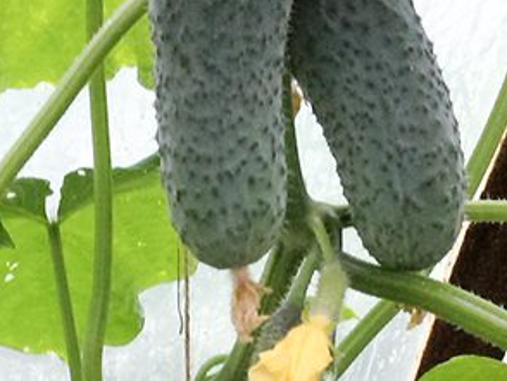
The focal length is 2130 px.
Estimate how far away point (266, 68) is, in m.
0.531
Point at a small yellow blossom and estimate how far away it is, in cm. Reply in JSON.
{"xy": [297, 354], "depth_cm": 48.9}
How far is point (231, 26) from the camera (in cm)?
52.8
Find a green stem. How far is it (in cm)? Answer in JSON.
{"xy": [456, 309], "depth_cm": 55.2}
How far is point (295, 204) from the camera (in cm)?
57.3
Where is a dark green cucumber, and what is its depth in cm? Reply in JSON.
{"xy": [223, 49], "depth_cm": 52.6}
